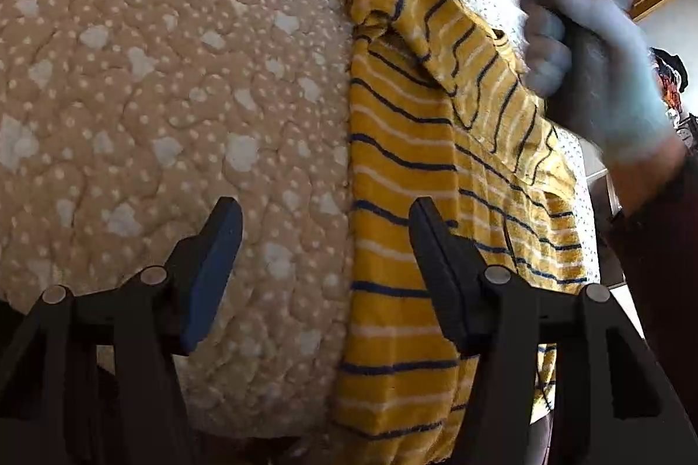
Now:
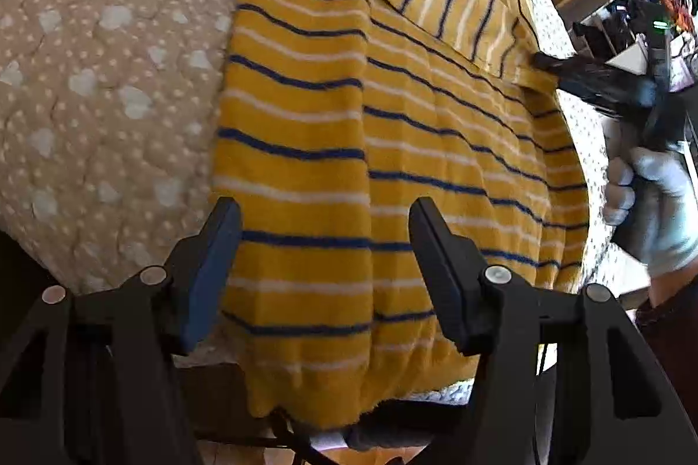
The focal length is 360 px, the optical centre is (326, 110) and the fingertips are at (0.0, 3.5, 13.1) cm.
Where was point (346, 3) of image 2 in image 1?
[437, 130]
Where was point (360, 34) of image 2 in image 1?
[453, 169]
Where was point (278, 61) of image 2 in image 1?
[392, 201]
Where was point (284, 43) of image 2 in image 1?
[394, 179]
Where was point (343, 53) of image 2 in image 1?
[442, 191]
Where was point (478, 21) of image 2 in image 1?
[522, 133]
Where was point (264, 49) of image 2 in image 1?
[382, 189]
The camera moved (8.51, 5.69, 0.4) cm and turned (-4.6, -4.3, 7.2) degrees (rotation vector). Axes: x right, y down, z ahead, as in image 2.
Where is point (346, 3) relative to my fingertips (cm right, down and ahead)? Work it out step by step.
Same point in image 1: (437, 130)
Lens distortion: small
Corrected for the turn = (437, 130) rotated by (4.6, 4.3, -7.2) degrees = (467, 85)
Parallax in x = 467 - 346 = 121 px
Pixels from centre = 467 - 326 = 141 px
Depth = (focal length * move right - pixels from centre * move ahead) / parallax = (360 * 8.51 - 141 * 0.4) / 121 = (3063.6 - 56.4) / 121 = 3007.2 / 121 = 24.9 cm
Right of the camera: about 1.4 cm
Down from the camera: about -7.6 cm
Offset = (right, down, depth) - fingertips = (1.4, -7.6, 24.9) - (0.0, 3.5, 13.1) = (1.4, -11.1, 11.8) cm
Between the fingers? no
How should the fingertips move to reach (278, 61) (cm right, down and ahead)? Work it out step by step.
Same point in image 1: (392, 201)
Lens distortion: small
Corrected for the turn = (392, 201) rotated by (4.6, 4.3, -7.2) degrees = (428, 162)
Parallax in x = 428 - 278 = 150 px
Pixels from centre = 428 - 326 = 102 px
Depth = (focal length * move right - pixels from centre * move ahead) / parallax = (360 * 8.51 - 102 * 0.4) / 150 = (3063.6 - 40.8) / 150 = 3022.8 / 150 = 20.2 cm
Right of the camera = (x - centre x) * depth / focal length = (278 - 326) * 20.2 / 360 = -2.7 cm
Down from the camera = (y - centre y) * depth / focal length = (61 - 110) * 20.2 / 360 = -2.7 cm
Offset = (right, down, depth) - fingertips = (-2.7, -2.7, 20.2) - (0.0, 3.5, 13.1) = (-2.7, -6.2, 7.1) cm
Between the fingers? no
